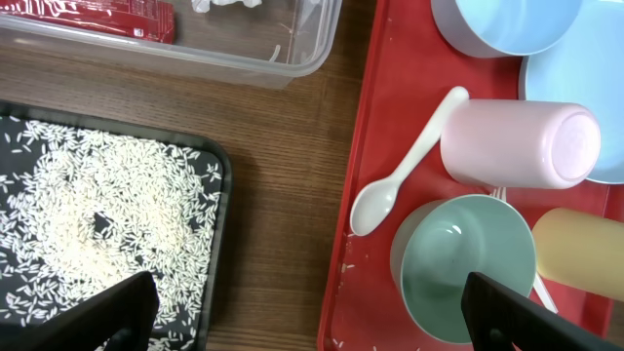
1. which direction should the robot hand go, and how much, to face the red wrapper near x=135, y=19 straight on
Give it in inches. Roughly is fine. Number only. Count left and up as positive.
5, 3
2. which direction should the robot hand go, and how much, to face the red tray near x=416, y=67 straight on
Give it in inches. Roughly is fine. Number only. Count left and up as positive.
-4, 1
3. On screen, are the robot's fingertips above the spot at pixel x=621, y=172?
no
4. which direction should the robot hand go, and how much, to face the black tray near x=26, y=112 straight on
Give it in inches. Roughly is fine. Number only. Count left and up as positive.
8, 1
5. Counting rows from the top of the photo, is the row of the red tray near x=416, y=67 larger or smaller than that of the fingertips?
smaller
